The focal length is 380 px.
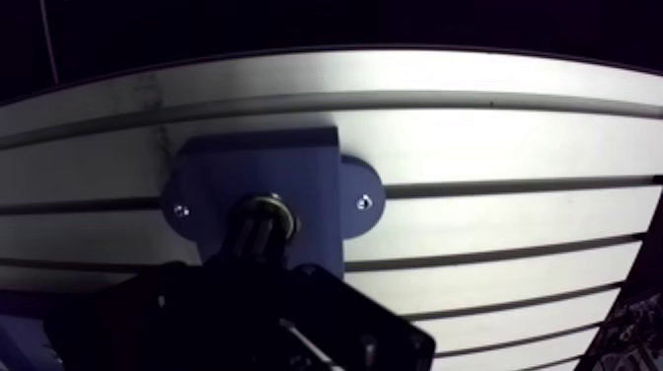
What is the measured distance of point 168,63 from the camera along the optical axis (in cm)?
16.5

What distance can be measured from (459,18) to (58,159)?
0.234 metres

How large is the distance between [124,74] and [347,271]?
16.8 cm

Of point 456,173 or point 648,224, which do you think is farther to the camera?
point 648,224

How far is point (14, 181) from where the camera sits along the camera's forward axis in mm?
191

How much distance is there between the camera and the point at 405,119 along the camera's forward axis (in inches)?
7.03

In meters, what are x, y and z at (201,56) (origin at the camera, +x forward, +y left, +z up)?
(0.164, 0.060, 0.066)

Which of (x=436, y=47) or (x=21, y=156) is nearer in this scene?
(x=436, y=47)

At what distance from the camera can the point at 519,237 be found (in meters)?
0.214

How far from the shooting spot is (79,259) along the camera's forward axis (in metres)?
0.222

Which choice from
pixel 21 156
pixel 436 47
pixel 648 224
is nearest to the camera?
pixel 436 47

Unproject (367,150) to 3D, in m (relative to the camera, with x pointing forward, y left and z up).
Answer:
(0.186, -0.020, 0.022)

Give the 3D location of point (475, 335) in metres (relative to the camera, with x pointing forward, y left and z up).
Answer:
(0.261, -0.113, -0.108)

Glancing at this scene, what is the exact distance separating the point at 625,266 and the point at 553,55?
19.4 centimetres

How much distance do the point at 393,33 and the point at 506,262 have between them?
160 millimetres

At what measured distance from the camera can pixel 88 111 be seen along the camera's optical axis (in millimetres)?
171

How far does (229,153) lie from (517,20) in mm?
152

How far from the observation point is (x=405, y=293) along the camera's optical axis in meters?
0.235

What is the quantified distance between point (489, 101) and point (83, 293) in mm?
306

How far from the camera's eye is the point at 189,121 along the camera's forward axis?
178mm

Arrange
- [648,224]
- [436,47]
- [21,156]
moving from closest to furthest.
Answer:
[436,47] → [21,156] → [648,224]

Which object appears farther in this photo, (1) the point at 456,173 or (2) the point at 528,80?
(1) the point at 456,173

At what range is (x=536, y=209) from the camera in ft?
0.670
